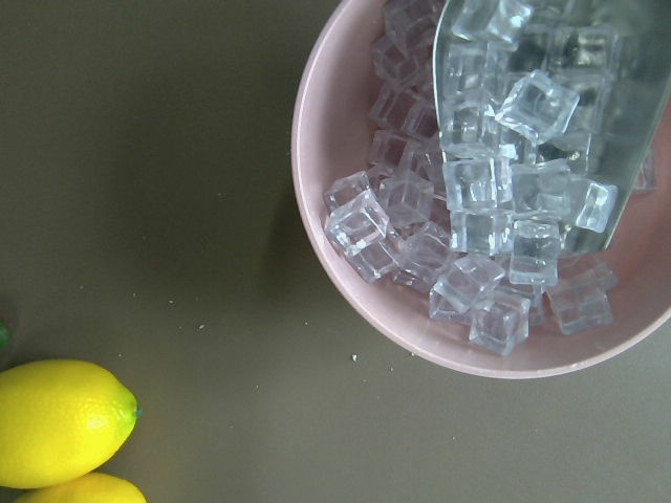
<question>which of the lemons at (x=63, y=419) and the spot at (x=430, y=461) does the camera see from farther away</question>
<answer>the spot at (x=430, y=461)</answer>
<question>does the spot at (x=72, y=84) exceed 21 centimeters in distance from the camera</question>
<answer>yep</answer>
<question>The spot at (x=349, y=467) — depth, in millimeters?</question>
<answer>324 millimeters</answer>
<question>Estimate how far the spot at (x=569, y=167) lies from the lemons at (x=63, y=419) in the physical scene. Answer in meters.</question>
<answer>0.285 meters</answer>
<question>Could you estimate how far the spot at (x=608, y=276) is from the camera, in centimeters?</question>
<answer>25.0 centimeters</answer>
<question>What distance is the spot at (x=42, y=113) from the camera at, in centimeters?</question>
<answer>29.9 centimeters</answer>
